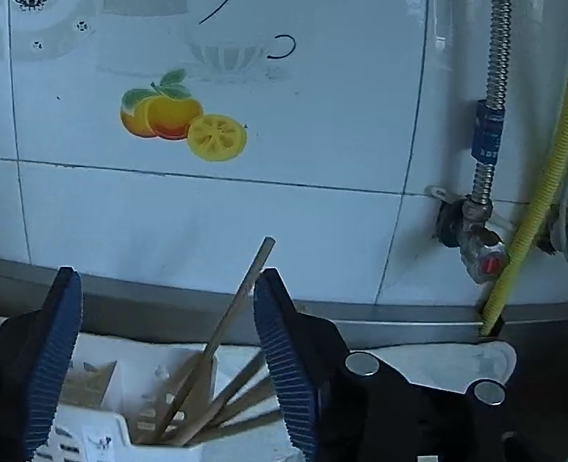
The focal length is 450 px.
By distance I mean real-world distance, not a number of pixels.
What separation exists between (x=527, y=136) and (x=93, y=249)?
0.397 meters

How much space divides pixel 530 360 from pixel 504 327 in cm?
7.9

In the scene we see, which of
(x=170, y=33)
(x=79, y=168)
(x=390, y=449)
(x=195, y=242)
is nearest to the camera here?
(x=390, y=449)

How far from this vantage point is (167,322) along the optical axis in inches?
15.41

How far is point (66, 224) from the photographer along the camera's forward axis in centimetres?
37.1

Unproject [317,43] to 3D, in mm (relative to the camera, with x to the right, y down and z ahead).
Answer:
(29, -133, 310)

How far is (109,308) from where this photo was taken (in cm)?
38.4

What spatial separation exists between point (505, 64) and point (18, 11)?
376 mm

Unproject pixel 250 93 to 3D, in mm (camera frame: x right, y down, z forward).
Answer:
(-23, -101, 325)

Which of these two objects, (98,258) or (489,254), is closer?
(489,254)

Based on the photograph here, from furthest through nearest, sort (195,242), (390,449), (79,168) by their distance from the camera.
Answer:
(195,242)
(79,168)
(390,449)

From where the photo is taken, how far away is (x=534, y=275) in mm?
406

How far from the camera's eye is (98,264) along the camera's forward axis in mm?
391

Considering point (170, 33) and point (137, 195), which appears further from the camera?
point (137, 195)

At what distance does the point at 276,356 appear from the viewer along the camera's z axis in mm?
107

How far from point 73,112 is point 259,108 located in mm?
149

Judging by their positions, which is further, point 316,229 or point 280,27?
point 316,229

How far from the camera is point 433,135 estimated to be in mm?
345

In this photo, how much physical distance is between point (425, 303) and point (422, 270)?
0.129 ft

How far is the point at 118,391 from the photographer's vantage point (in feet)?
0.930

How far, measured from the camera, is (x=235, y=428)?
23.1cm

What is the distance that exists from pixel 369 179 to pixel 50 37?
0.280 metres

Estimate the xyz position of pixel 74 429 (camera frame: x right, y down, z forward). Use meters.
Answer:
(-0.119, 0.127, 0.239)
